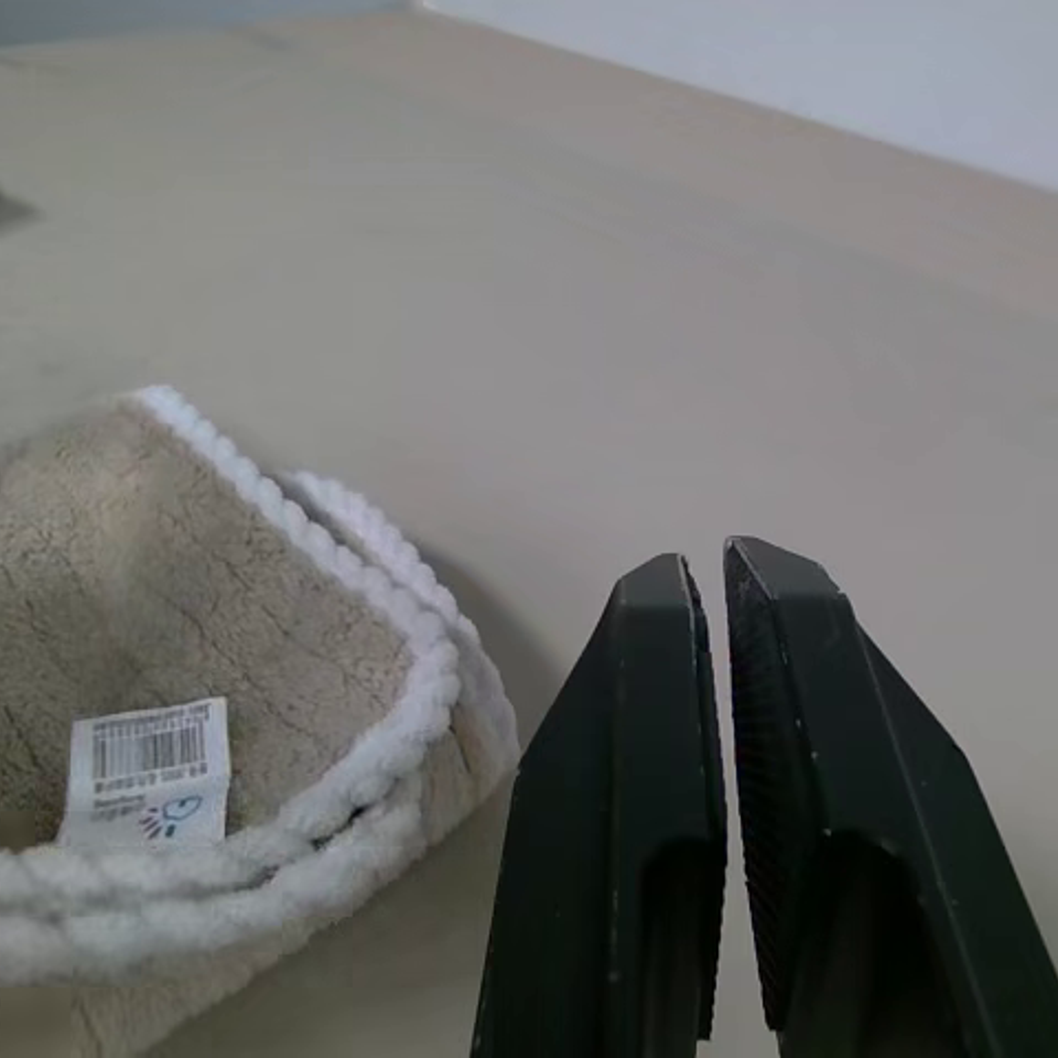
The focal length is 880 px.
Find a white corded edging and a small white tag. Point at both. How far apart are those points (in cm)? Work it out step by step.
White corded edging: at (45, 913), depth ≈ 10.9 cm
Small white tag: at (146, 783), depth ≈ 16.1 cm
Gap across the image ≈ 1.6 cm
Depth gap = 16.1 - 10.9 = 5.2 cm
Distance = sqrt(gap across the image^2 + depth gap^2) = sqrt(1.6^2 + 5.2^2) = 5.4 cm
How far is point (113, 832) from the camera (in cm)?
15.2
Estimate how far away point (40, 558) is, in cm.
19.1
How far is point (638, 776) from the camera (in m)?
0.062
